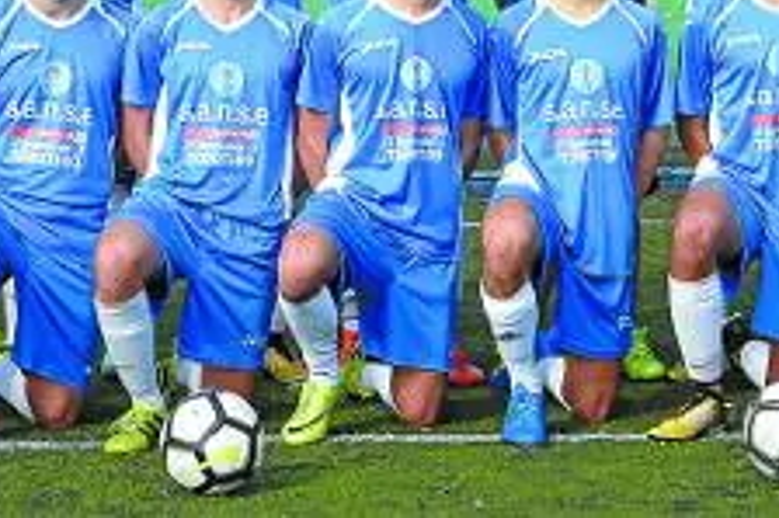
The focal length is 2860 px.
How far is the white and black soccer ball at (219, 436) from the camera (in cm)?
554.7
